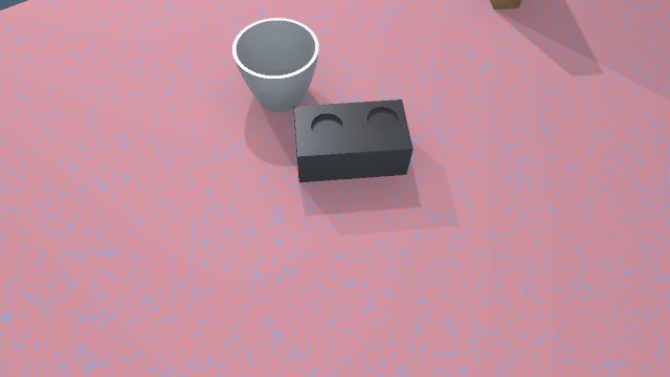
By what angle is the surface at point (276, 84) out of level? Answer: 83°.
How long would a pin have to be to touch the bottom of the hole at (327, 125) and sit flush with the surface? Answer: 4 mm.
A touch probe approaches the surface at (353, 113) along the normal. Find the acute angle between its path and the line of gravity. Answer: 0°.
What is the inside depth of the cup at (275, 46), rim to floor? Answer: 41 mm.
